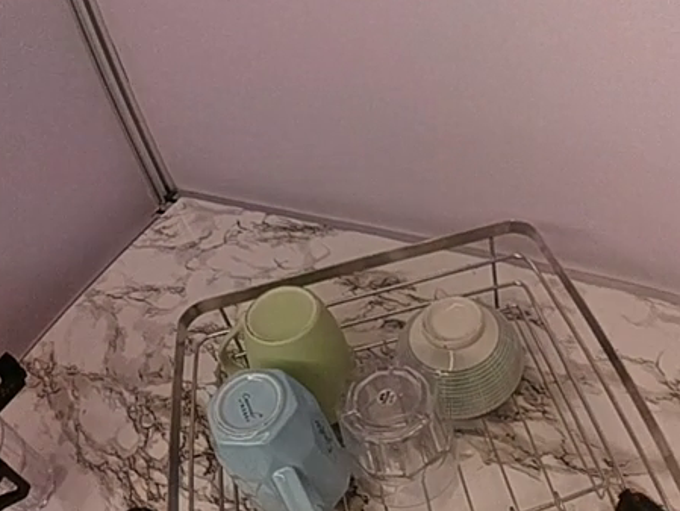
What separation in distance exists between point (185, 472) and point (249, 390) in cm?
18.0

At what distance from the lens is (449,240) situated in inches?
16.68

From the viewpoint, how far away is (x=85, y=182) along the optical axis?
0.73 meters

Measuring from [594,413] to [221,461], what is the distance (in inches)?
11.79

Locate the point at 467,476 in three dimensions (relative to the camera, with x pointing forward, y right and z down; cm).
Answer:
(37.8, 9.9, 17.4)

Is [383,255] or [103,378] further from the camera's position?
[103,378]

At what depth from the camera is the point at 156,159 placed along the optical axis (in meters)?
0.81

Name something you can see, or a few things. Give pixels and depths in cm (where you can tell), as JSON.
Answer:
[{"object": "pale green cup", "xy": [291, 343], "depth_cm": 35.7}, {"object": "pale green bowl", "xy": [464, 354], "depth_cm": 38.0}, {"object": "clear glass", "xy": [397, 425]}, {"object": "upside-down light blue mug", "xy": [270, 440], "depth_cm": 29.4}]

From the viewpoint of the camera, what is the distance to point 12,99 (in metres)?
0.60

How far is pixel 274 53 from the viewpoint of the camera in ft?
1.81

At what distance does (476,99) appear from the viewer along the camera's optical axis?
0.46 meters

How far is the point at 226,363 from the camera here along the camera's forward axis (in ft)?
1.45

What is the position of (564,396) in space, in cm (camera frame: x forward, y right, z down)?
(40.7, 19.1, 12.0)

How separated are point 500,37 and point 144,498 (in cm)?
51.7

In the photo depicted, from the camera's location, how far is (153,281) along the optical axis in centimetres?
65.5

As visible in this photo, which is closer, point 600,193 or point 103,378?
point 600,193

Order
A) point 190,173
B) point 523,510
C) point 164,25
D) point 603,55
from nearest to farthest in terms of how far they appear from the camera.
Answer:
point 523,510
point 603,55
point 164,25
point 190,173

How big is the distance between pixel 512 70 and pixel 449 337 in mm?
238
